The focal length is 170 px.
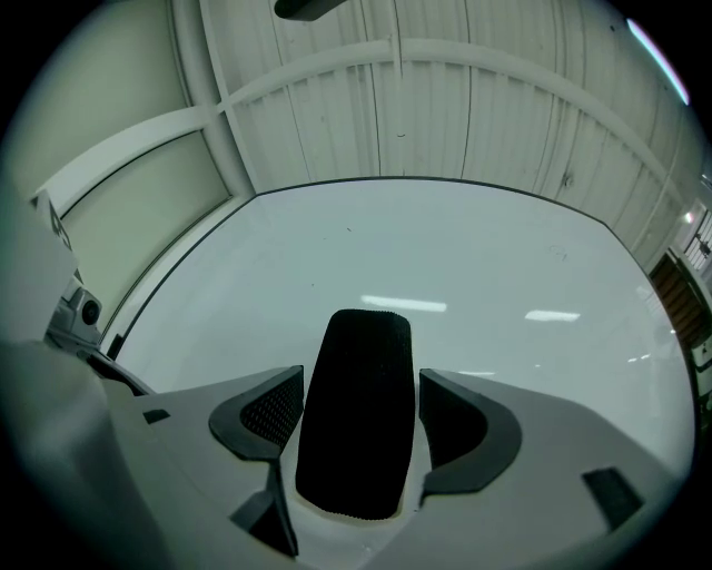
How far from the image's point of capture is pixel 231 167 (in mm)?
471

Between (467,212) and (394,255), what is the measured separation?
0.673 feet

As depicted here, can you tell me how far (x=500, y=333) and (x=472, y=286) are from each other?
6.4 cm

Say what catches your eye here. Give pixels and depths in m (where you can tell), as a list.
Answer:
- black eraser (362, 445)
- big whiteboard (445, 256): 0.217 m

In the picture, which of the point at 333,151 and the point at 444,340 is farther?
the point at 333,151

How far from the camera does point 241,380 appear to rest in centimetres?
6.8

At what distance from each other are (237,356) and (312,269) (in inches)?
5.69

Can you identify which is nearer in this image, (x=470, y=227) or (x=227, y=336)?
(x=227, y=336)

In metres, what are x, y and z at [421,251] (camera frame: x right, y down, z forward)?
(0.090, -0.045, 0.229)

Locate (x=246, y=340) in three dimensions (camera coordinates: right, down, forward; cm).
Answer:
(-13.0, 6.7, 17.0)

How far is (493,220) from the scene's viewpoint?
0.261 metres

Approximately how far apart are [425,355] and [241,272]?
0.292 meters

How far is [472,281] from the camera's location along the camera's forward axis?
18.5cm

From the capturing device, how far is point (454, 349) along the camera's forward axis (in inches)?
5.50

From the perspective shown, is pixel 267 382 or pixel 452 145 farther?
pixel 452 145

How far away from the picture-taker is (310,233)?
0.294 m

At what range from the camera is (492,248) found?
216 millimetres

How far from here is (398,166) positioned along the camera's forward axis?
0.395m
